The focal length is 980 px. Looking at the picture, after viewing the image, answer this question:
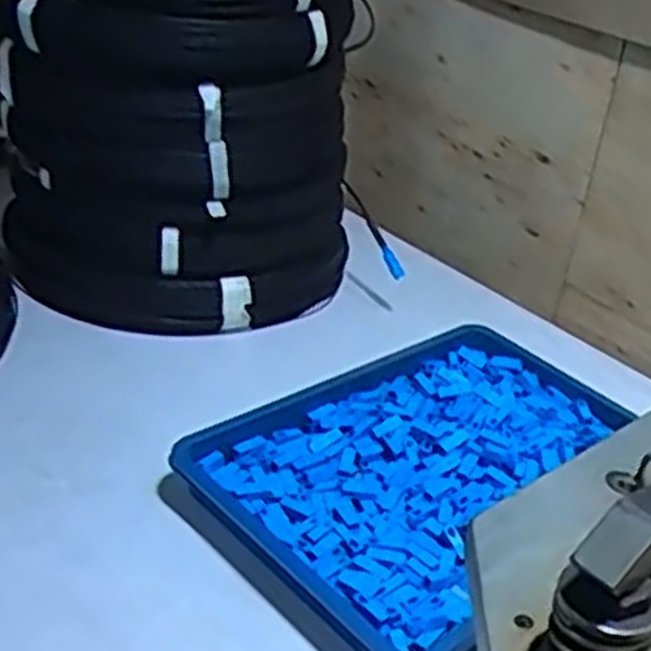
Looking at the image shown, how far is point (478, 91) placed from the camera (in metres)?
1.046

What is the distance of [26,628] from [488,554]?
0.338 meters

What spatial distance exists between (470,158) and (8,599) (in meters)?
0.701

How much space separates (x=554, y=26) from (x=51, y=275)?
52.1 cm

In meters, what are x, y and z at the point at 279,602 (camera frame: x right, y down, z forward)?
(-0.027, 0.166, 0.585)

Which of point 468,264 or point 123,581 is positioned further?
point 468,264

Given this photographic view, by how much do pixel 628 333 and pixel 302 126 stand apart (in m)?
0.425

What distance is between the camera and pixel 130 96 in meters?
0.802

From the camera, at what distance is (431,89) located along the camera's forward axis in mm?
1064

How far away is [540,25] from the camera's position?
0.946 metres

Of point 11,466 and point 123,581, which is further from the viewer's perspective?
point 11,466

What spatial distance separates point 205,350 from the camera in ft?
2.651

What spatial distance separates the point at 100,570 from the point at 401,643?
0.188 meters

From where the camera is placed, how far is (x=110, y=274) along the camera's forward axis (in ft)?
2.802

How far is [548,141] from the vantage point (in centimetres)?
100.8

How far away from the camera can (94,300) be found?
85.0cm

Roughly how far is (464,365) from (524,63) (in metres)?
0.363

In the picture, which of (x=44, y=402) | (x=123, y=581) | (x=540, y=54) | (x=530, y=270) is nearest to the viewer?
(x=123, y=581)

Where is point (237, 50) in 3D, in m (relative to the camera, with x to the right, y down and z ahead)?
(-0.063, -0.199, 0.718)

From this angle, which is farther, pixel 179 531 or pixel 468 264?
pixel 468 264

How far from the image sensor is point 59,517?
0.623 meters

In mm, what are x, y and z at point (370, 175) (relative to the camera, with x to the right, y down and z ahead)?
(57, -189, 1236)

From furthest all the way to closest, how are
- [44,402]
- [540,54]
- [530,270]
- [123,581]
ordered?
[530,270], [540,54], [44,402], [123,581]
